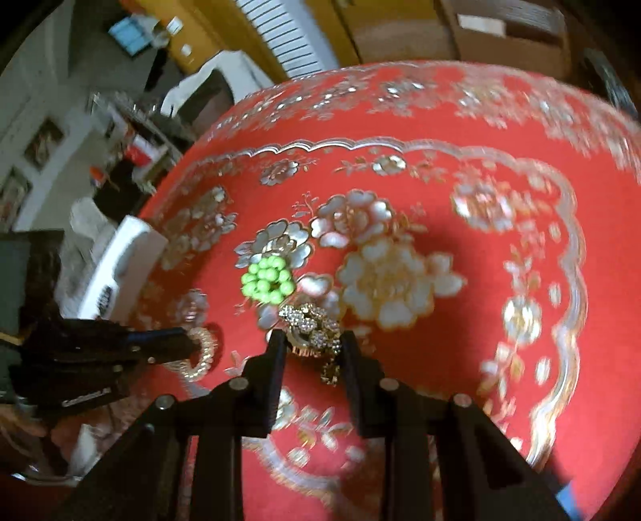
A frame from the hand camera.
> Estimate the distance from the camera to point (145,262). In centimeters, please.
Approximately 27.3 cm
> Could you estimate how far point (410,120) is from the camera (centimeters)?
Approximately 20.1 cm
> Point (362,97) is how far from the camera (centimeters)?
Approximately 26.1 cm
> Is point (378,110) further away from the camera than point (226,330)? Write 1 for yes and 0 for no.
1
> camera to point (442,352) distance pls
In centimeters, please.
Approximately 11.0 cm
> Estimate the distance from the camera to point (185,311). In centimeters, please.
Approximately 21.3 cm
